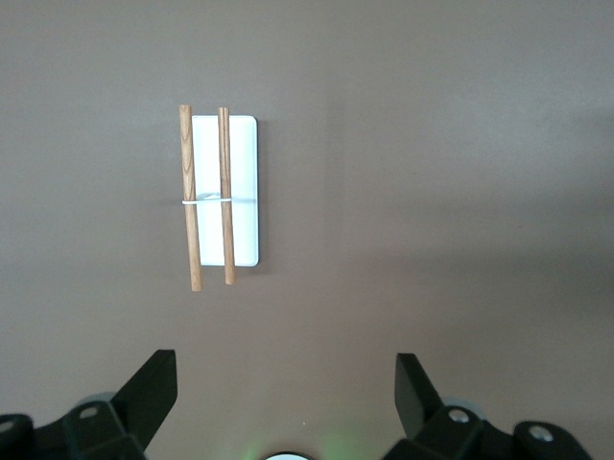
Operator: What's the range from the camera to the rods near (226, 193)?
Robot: Around 49.8 cm.
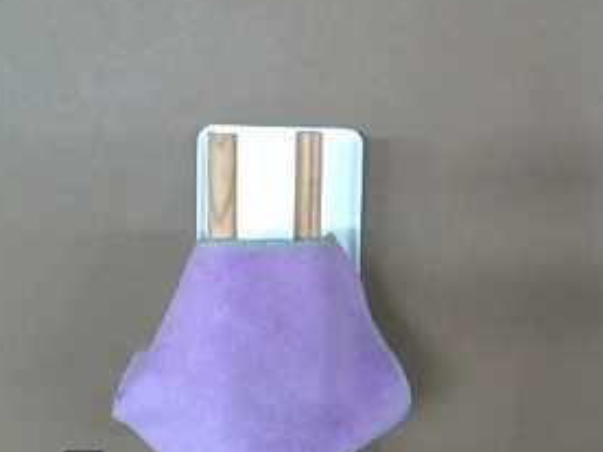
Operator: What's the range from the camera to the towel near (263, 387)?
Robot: Around 44.6 cm.
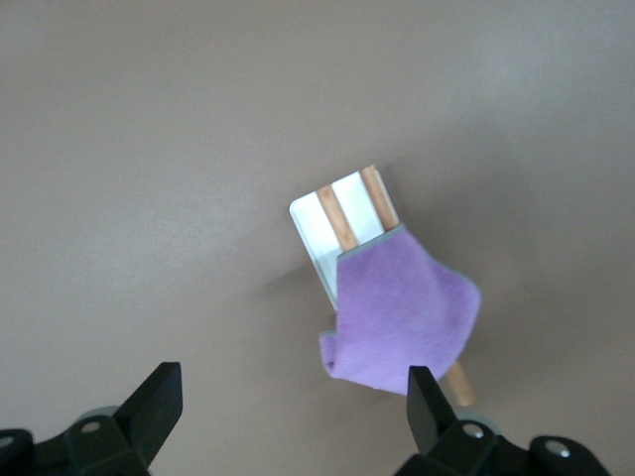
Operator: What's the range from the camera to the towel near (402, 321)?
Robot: Around 31.1 cm.
